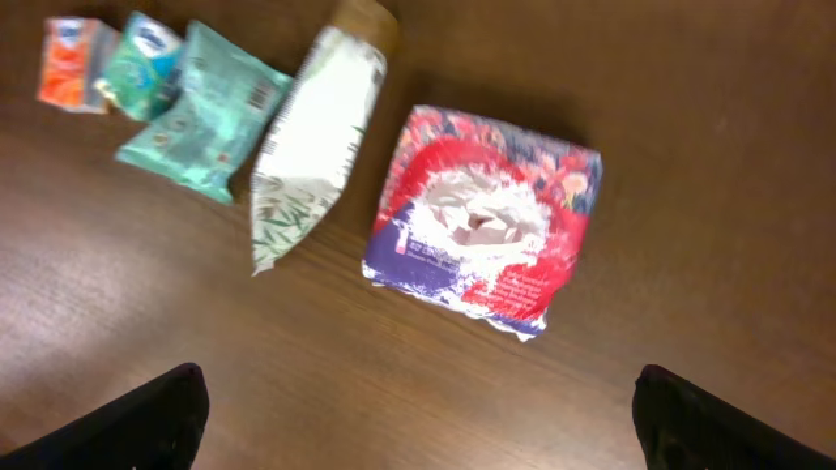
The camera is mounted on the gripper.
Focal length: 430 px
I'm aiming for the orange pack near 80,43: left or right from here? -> left
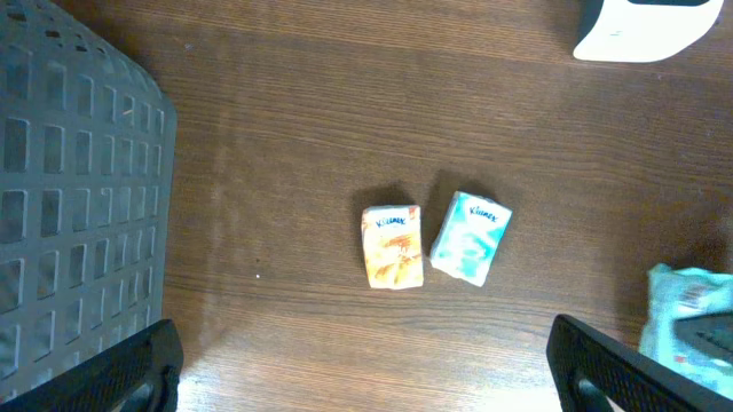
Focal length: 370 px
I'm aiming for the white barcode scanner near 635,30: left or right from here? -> right
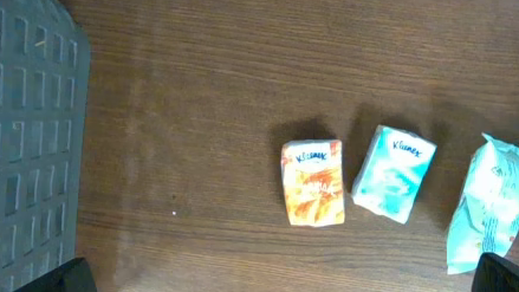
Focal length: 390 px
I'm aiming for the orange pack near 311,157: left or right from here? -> right
